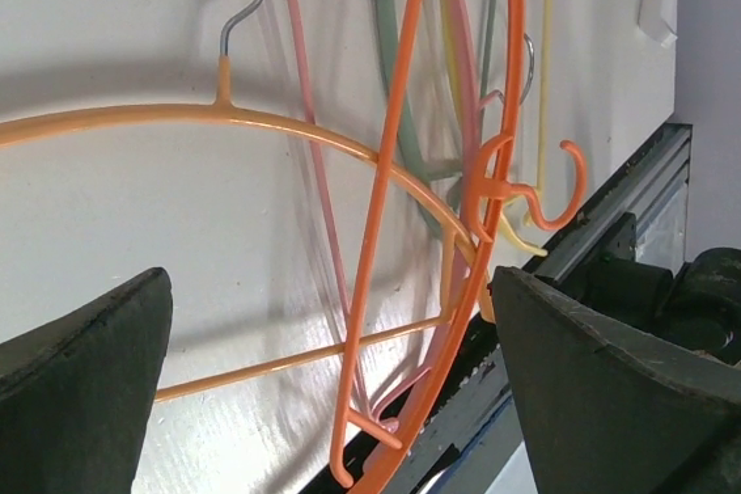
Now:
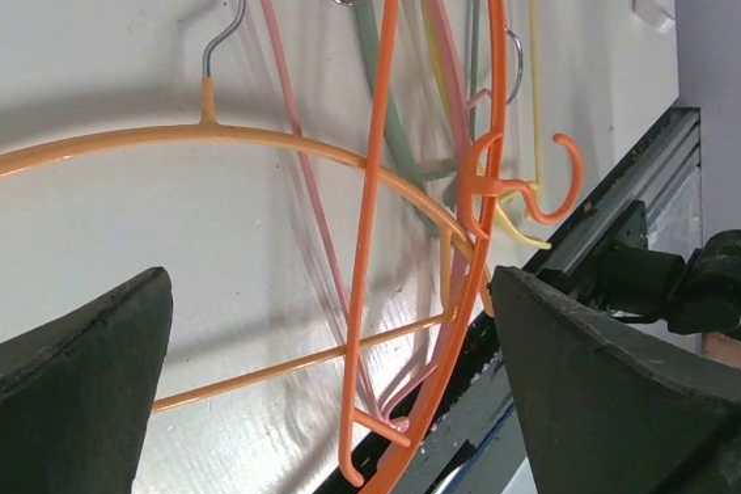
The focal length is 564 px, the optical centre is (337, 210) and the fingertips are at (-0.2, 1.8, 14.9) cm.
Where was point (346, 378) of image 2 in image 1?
[343, 375]
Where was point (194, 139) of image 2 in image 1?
[206, 120]
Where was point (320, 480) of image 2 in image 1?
[307, 479]
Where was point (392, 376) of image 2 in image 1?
[384, 377]
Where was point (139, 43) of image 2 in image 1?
[156, 15]
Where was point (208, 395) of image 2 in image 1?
[202, 388]
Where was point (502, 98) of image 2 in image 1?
[514, 101]
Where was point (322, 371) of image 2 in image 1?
[317, 368]
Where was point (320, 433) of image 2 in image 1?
[310, 431]
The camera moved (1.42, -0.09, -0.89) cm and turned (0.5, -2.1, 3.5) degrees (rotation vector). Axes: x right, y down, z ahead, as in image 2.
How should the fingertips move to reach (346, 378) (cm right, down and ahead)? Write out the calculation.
In image 1: (343, 375)
Lens distortion: small
Corrected for the turn = (343, 375) rotated by (-0.5, 2.1, -3.5) degrees = (374, 379)
Parallax in x = 374 - 346 = 28 px
Pixels from centre = 374 - 337 = 37 px
Depth = (focal length * move right - pixels from centre * move ahead) / parallax = (564 * 1.42 - 37 * (-0.89)) / 28 = (800.88 - (-32.93)) / 28 = 833.81 / 28 = 29.8 cm
Right of the camera = (x - centre x) * depth / focal length = (346 - 337) * 29.8 / 564 = 0.5 cm
Down from the camera = (y - centre y) * depth / focal length = (378 - 210) * 29.8 / 564 = 8.9 cm
From the fingertips = (right, down, depth) - fingertips = (0.5, 8.9, 29.8) - (-0.2, 1.8, 14.9) = (0.7, 7.1, 14.9) cm
Between the fingers? no
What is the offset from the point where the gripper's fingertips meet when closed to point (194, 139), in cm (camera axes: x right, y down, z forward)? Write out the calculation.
In image 1: (206, 120)
Lens distortion: small
Corrected for the turn = (206, 120) rotated by (-0.5, 2.1, -3.5) degrees = (223, 133)
Parallax in x = 223 - 194 = 29 px
Pixels from centre = 223 - 337 = -114 px
Depth = (focal length * move right - pixels from centre * move ahead) / parallax = (564 * 1.42 - (-114) * (-0.89)) / 29 = (800.88 - 101.46) / 29 = 699.42 / 29 = 24.1 cm
Right of the camera = (x - centre x) * depth / focal length = (194 - 337) * 24.1 / 564 = -6.1 cm
Down from the camera = (y - centre y) * depth / focal length = (139 - 210) * 24.1 / 564 = -3.0 cm
From the fingertips = (right, down, depth) - fingertips = (-6.1, -3.0, 24.1) - (-0.2, 1.8, 14.9) = (-5.9, -4.8, 9.2) cm
Between the fingers? no
